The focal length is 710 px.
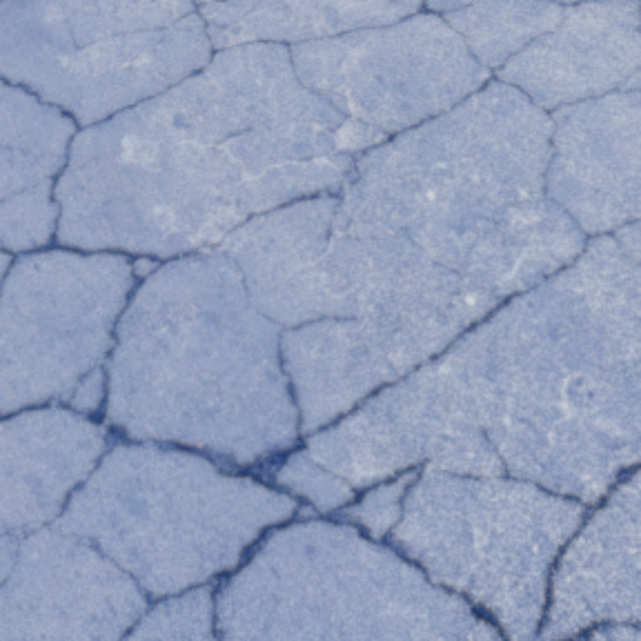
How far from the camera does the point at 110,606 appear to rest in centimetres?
240

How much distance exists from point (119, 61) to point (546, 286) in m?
2.09

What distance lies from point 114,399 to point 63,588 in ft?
2.06

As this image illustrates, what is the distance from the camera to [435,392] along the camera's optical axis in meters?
2.64

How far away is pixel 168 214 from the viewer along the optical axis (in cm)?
287

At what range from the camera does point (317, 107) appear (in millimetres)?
3046

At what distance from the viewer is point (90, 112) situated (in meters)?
3.04

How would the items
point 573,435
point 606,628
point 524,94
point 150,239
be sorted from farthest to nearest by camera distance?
point 524,94, point 150,239, point 573,435, point 606,628

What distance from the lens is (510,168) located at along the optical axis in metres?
2.94

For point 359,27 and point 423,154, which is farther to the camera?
point 359,27

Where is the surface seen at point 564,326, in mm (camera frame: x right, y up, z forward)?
(828, 7, 2728)

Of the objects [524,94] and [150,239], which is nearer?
[150,239]

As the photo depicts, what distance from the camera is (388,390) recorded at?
264 centimetres

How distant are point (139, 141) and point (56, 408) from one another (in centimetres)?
119

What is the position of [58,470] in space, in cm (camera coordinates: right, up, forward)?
(-94, -53, 253)

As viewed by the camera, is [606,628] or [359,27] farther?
[359,27]

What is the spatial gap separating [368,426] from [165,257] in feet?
3.28

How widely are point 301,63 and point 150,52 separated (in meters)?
0.73

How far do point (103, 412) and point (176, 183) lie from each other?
99 cm

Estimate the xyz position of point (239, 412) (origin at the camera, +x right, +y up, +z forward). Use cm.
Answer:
(-30, -31, 261)

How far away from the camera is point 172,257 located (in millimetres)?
2804

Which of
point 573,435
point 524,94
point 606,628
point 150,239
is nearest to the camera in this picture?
point 606,628

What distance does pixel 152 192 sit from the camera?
2.90 metres
